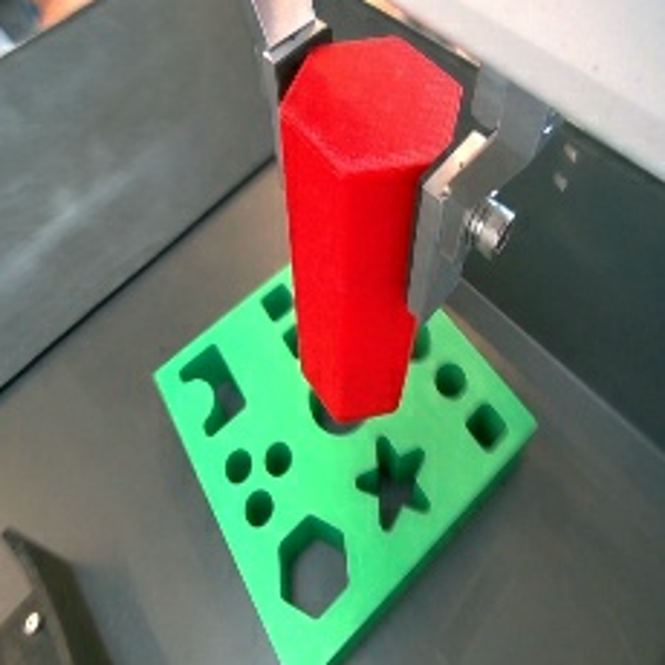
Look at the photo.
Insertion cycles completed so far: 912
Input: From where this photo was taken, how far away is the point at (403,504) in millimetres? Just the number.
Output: 376
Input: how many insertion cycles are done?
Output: 912 cycles
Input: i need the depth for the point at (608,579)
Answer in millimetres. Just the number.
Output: 348
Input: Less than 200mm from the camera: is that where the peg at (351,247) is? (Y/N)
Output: Y.
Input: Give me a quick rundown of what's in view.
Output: A metal gripper is holding a red hexagonal peg upright above a green board with cutouts in various shapes. The board sits on a dark grey surface with dark panels behind it. A black part with a screw pokes in at the lower left.
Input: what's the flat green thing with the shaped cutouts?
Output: A shape-sorting peg board
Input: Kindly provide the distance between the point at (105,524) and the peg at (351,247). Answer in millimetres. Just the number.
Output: 372
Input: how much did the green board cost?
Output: Can't tell its price from a photo.
